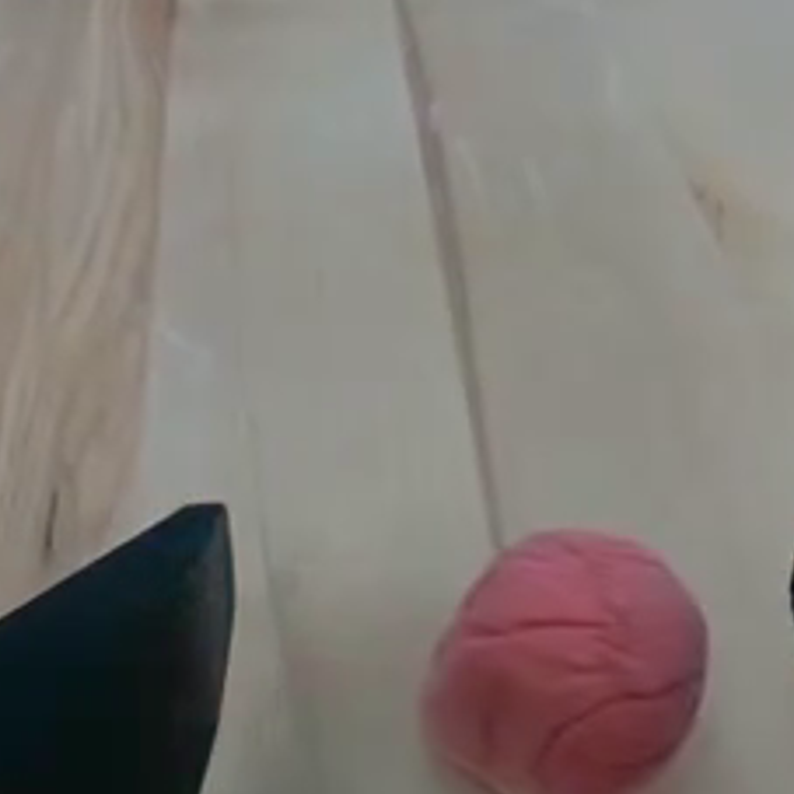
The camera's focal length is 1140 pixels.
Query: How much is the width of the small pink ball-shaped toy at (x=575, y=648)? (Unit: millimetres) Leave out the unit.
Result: 24
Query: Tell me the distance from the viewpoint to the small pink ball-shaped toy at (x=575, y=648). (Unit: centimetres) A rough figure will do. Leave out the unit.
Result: 11
